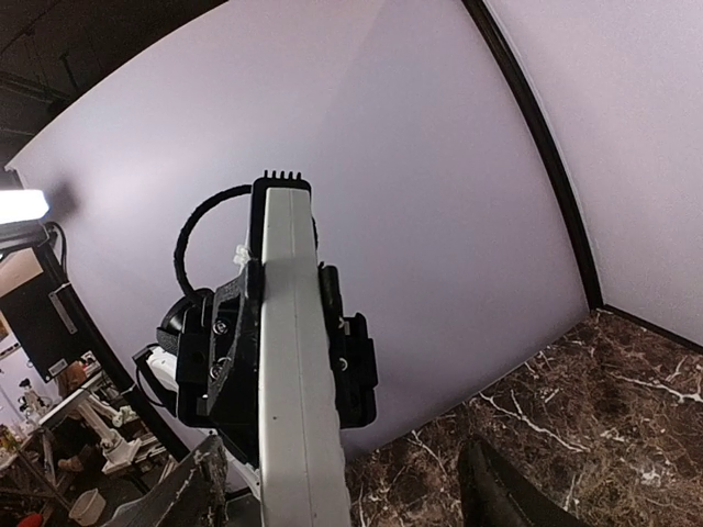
In this image, the depth of the spot at pixel x=104, y=349 is roughly 65.8 cm.
Behind the spot at pixel x=263, y=438, at a greater camera distance, sits the spot at pixel x=85, y=64, by 216.3 cm.
Between the spot at pixel x=481, y=488 and the spot at pixel x=405, y=506, the greater distance from the camera belongs to the spot at pixel x=405, y=506.
